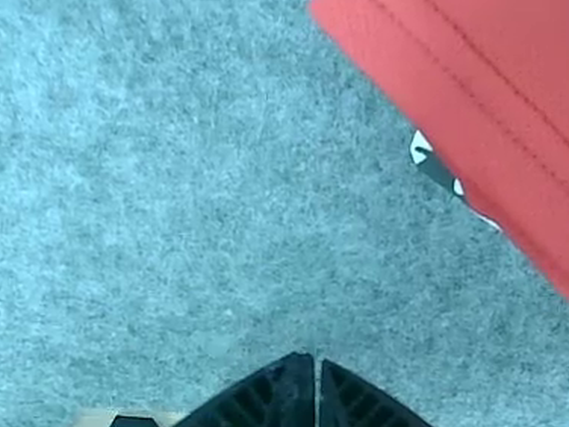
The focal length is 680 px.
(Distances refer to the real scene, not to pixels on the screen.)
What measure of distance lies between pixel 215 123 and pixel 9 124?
60 mm

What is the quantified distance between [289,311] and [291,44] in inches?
3.30

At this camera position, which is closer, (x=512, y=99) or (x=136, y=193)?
(x=512, y=99)

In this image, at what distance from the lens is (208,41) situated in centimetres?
19.5

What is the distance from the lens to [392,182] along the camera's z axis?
0.663ft

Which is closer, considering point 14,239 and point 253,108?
point 253,108

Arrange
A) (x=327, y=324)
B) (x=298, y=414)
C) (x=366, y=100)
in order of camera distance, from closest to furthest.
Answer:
(x=298, y=414) → (x=366, y=100) → (x=327, y=324)

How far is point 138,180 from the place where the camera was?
21.3 centimetres

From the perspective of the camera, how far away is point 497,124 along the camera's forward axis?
134 mm

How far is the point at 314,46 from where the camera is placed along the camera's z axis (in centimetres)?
19.1

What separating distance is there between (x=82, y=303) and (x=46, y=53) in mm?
79

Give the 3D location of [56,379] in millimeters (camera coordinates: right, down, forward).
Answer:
(-78, 58, 244)

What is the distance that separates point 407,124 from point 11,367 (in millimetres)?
159

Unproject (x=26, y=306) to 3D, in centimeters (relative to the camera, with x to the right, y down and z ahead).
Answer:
(-8.4, 3.1, 23.5)

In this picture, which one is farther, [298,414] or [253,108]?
[253,108]

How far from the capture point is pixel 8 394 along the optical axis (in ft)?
0.82

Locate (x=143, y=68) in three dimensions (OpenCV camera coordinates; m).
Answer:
(-0.039, -0.040, 0.200)

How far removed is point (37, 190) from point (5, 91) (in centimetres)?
3.0

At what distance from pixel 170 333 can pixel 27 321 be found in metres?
0.05

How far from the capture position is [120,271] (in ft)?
0.74

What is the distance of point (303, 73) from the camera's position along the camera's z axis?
194mm

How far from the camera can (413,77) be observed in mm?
137

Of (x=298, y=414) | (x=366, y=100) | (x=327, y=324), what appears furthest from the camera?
(x=327, y=324)
